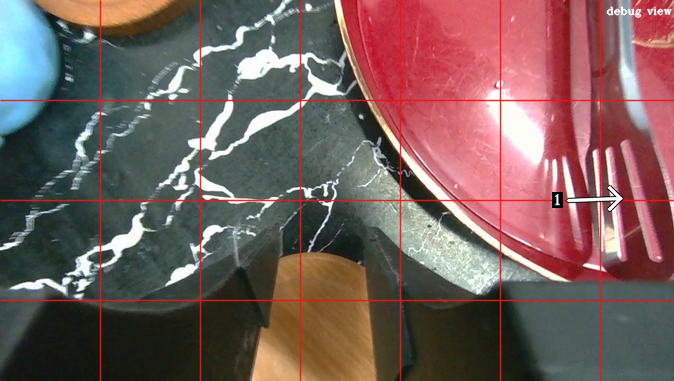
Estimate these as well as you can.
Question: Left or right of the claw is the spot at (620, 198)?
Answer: Right

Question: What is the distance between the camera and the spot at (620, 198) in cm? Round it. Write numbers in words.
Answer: Thirteen centimetres

